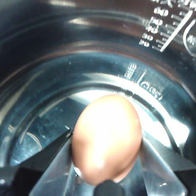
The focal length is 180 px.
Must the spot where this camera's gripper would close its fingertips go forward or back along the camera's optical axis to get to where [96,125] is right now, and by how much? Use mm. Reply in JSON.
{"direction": "back", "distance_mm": 29}

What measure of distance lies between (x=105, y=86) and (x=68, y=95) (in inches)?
1.38

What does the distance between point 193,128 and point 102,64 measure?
0.09 meters

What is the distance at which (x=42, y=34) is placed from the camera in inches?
4.96

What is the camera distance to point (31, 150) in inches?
6.40

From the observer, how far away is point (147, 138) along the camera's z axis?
0.383 ft

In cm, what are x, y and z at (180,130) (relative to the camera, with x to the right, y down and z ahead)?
(7.0, 2.8, 15.4)

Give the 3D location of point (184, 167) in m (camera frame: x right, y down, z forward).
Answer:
(0.039, 0.031, 0.081)

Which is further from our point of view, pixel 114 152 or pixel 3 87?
pixel 3 87

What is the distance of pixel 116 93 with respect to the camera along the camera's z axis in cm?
17.2

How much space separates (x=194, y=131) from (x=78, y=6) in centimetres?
12.5

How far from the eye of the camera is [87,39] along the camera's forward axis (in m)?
0.14

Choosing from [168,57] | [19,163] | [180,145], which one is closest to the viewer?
[19,163]

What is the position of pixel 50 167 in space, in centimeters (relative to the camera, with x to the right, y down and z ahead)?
(-2.3, 3.3, 8.9)

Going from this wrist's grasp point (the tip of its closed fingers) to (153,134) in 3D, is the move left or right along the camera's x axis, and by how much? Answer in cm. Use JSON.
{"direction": "right", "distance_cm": 4.4}

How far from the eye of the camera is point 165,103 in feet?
0.51

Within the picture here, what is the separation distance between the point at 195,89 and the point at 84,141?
87 millimetres

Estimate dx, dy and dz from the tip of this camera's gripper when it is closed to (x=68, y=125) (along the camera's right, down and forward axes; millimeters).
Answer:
(-33, 0, 36)

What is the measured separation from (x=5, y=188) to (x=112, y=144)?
0.05 m

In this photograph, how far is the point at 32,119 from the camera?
0.17m

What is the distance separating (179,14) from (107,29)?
4.7cm

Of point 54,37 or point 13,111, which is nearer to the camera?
point 54,37

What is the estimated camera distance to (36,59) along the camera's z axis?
14.3 cm

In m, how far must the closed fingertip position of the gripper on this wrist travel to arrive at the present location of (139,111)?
0.05

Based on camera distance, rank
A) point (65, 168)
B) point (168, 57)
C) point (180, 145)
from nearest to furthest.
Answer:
point (65, 168) → point (168, 57) → point (180, 145)

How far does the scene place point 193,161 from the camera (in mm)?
85

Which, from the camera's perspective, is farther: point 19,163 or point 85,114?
point 85,114
